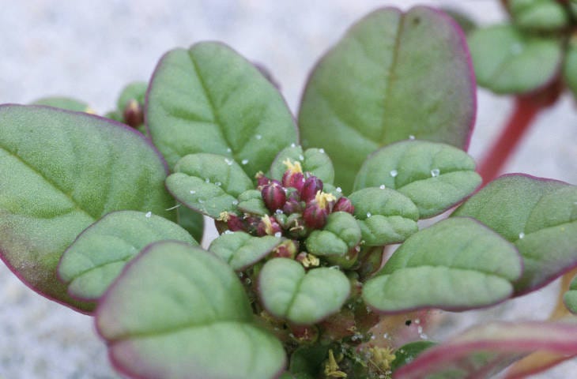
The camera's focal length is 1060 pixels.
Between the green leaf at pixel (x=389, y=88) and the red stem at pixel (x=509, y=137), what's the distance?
Approximately 2.9 centimetres.
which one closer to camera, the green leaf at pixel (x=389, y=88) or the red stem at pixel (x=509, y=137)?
The green leaf, it seems.
